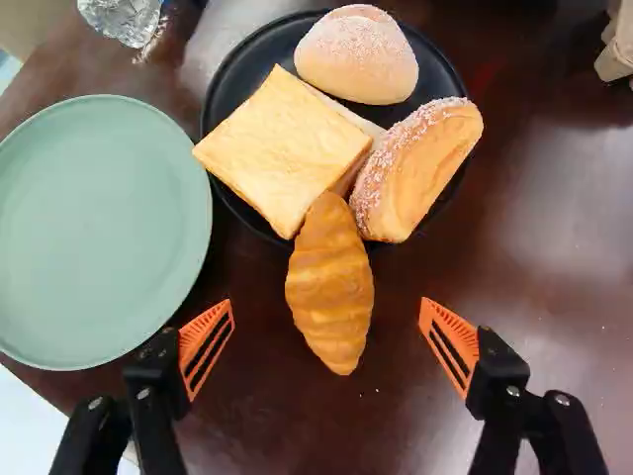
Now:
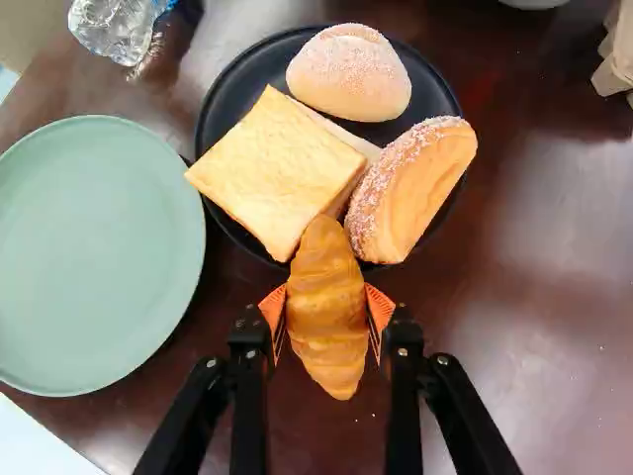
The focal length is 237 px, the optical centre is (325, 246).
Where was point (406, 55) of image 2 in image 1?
[413, 39]
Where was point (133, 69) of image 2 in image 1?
[139, 51]
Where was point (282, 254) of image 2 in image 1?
[287, 231]
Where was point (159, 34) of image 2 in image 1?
[166, 16]
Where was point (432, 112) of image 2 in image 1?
[438, 94]
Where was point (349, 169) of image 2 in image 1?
[355, 149]
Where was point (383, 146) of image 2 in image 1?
[389, 127]
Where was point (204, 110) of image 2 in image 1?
[211, 90]
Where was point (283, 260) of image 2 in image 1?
[287, 237]
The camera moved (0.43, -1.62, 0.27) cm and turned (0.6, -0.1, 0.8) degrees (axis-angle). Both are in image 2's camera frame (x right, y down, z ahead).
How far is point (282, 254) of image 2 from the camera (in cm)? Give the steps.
In image 1: (287, 231)
Lens distortion: small
With the camera's turn undone = (287, 231) rotated by (-0.6, 0.1, -0.8) degrees = (287, 234)
Parallax in y = 234 - 254 = -20 px
Pixels from centre = 234 - 246 = -12 px
Depth = (focal length * move down - pixels from centre * move ahead) / parallax = (237 * (-1.62) - (-12) * 0.27) / (-20) = (-383.94 - (-3.24)) / (-20) = -380.7 / (-20) = 19.0 cm
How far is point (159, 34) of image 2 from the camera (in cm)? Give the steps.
In image 1: (166, 16)
Lens distortion: too large to triangulate
Depth ≈ 26.3 cm
